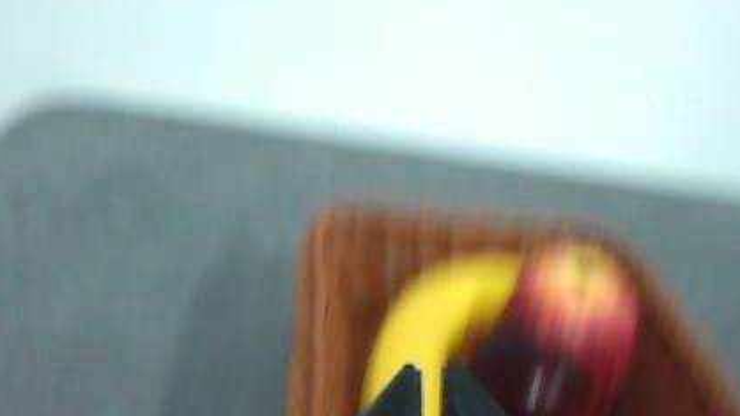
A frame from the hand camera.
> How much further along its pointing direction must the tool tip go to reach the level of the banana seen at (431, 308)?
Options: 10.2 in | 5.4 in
10.2 in
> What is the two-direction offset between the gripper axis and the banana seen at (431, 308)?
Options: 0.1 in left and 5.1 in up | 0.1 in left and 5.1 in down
0.1 in left and 5.1 in down
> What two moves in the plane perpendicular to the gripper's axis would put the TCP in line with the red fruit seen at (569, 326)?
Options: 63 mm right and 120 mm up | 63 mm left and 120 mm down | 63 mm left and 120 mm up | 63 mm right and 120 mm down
63 mm right and 120 mm down
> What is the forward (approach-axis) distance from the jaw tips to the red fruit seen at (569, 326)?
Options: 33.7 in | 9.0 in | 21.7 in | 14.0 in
9.0 in
